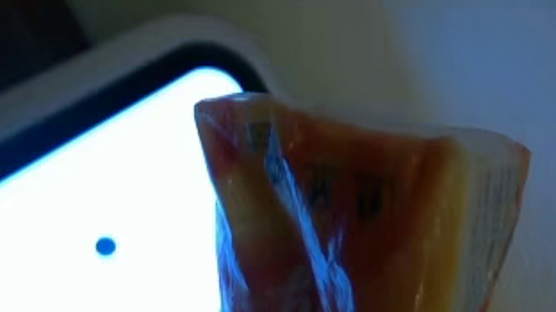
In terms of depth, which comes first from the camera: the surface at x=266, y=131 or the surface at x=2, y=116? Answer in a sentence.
Of the surface at x=2, y=116 and the surface at x=266, y=131, the one nearer the lens is the surface at x=266, y=131.
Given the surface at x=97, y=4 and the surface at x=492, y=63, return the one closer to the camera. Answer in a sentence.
Of the two, the surface at x=97, y=4 and the surface at x=492, y=63, the one nearest the camera is the surface at x=492, y=63.
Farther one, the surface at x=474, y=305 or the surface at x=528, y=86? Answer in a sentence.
Of the pair the surface at x=474, y=305 and the surface at x=528, y=86, the one farther out is the surface at x=528, y=86.
